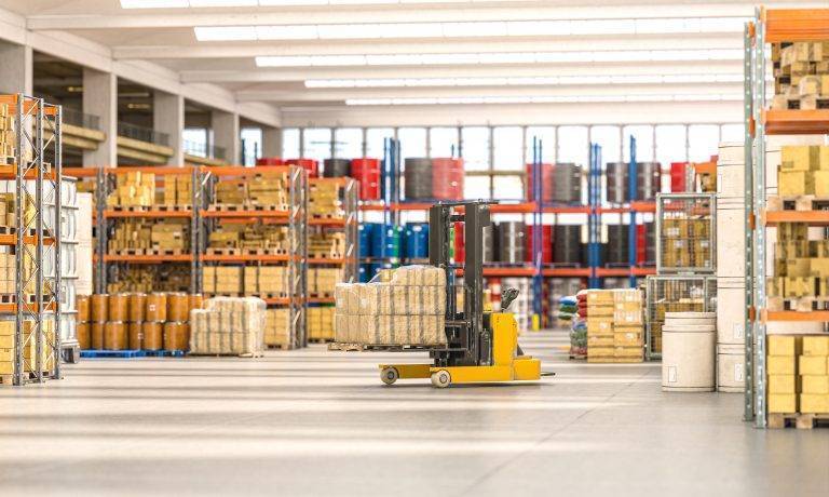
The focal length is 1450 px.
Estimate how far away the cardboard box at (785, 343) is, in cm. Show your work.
Edges: (767, 345), (800, 345)
True span ≈ 24.7 cm
Span in pixels = 800 − 767 = 33 px
Distance = focal length × true span ÷ span in pixels = 1450 × 24.7 ÷ 33 = 1085.3 cm
